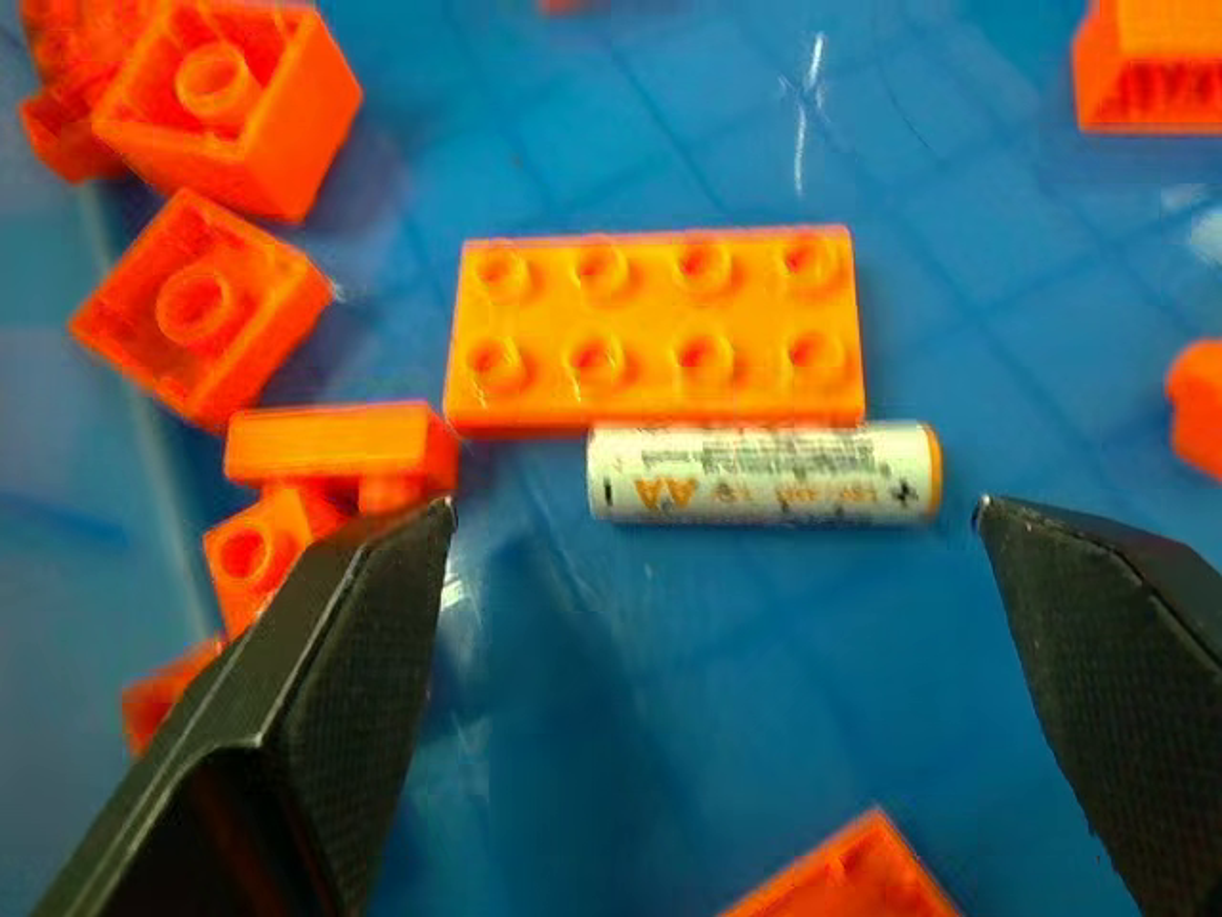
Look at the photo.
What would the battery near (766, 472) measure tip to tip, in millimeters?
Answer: Estimated 50 millimeters.
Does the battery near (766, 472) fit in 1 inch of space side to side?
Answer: yes
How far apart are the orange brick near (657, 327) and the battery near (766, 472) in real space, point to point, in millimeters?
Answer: Best guess: 29 millimeters.
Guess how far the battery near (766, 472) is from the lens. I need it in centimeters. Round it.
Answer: Estimated at 11 centimeters.
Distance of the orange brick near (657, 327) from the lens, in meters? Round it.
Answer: Estimated at 0.12 meters.
